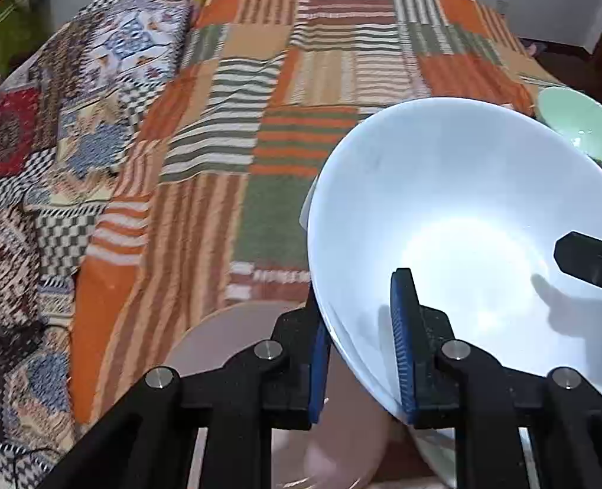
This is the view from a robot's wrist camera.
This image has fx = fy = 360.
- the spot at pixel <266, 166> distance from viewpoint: 37.8cm
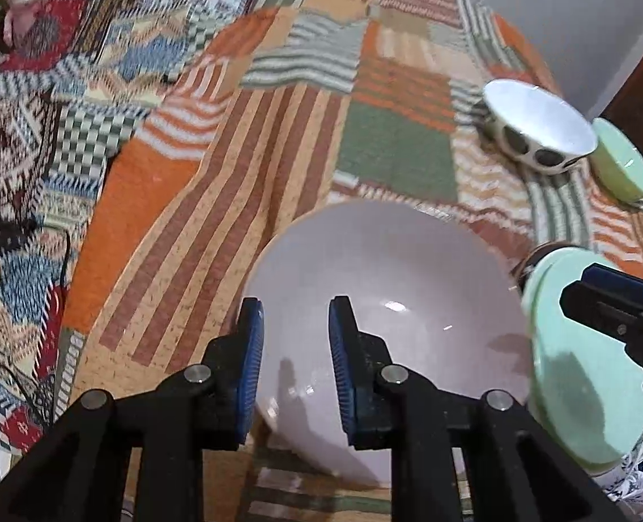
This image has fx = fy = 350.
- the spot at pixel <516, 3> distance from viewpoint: 116.2cm
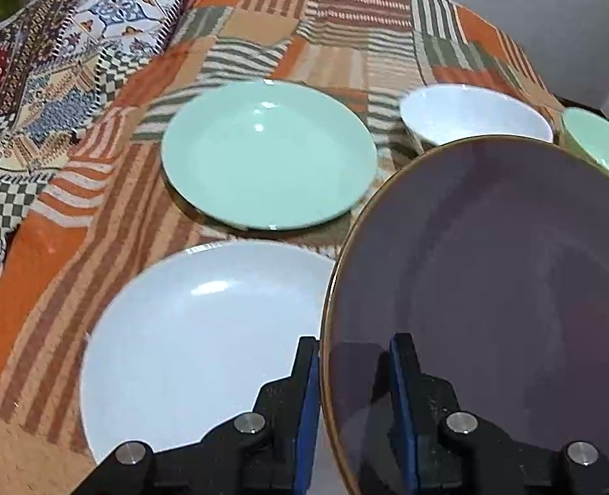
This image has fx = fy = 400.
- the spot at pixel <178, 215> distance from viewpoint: 29.1cm
